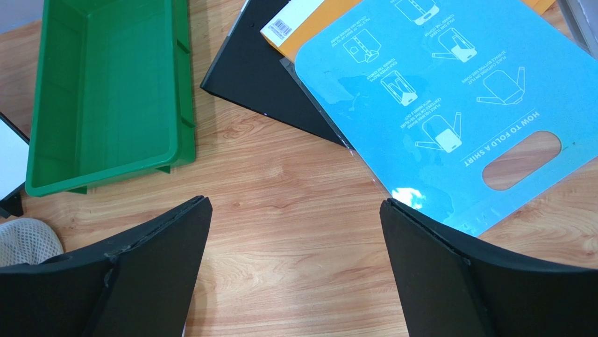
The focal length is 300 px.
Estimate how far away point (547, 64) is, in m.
0.32
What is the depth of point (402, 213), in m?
0.12
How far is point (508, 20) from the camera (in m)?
0.34
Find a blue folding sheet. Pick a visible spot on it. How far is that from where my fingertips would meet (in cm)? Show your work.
Where the fingertips would meet: pixel (293, 202), depth ≈ 14.9 cm
Blue folding sheet: pixel (449, 106), depth ≈ 33.9 cm
Ahead = object depth − fingertip depth = 33.9 − 14.9 = 19.0 cm
Right of the fingertips ≈ 17.5 cm
Down from the fingertips ≈ -8.6 cm
Total distance = √(ahead² + right² + down²) = √(19.0² + 17.5² + (-8.6)²) = 27.2 cm
